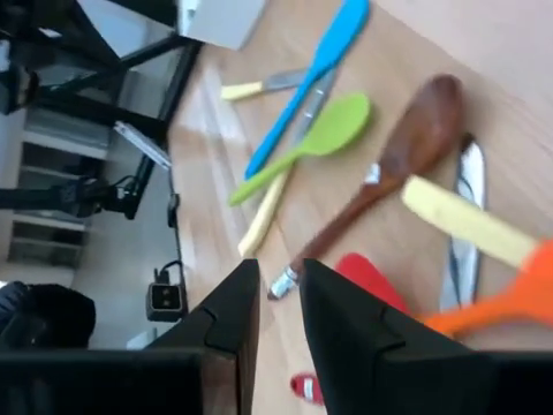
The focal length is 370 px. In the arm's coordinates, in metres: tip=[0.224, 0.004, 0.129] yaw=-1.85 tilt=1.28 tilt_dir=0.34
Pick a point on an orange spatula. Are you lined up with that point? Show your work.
Orange spatula: pixel (552, 283)
Spot straight below the gripper: (511, 320)
Offset right in the picture ≈ 0.022 m
Offset up in the picture ≈ 0.008 m
Picture right, in the arm's axes = (cos(yaw), sin(yaw)) = (cos(-1.85), sin(-1.85)) = (-0.276, -0.961)
Picture up, in the arm's axes = (-sin(yaw), cos(yaw)) = (0.961, -0.276)
Move = offset right × picture right + offset up × picture up = 0.022 × (-0.276, -0.961) + 0.008 × (0.961, -0.276) = (0.002, -0.023) m
Goal = tip + move = (0.224, 0.004) + (0.002, -0.023) = (0.226, -0.019) m
Length of the move = √(0.002² + (-0.023)²) = 0.023 m
Lined up (within 0.02 m)? 0.023 ≥ 0.02, so no
